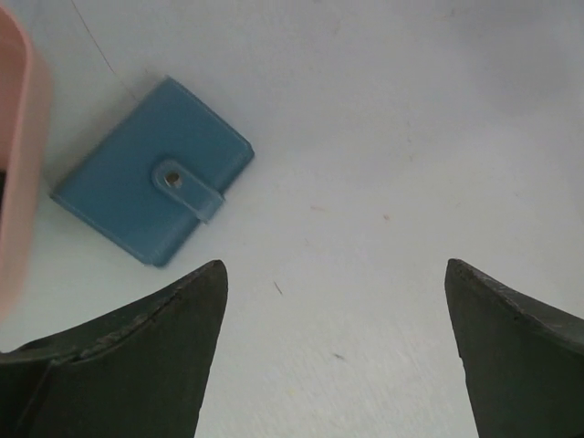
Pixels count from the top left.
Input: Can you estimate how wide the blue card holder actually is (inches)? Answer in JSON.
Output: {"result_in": 4.1}
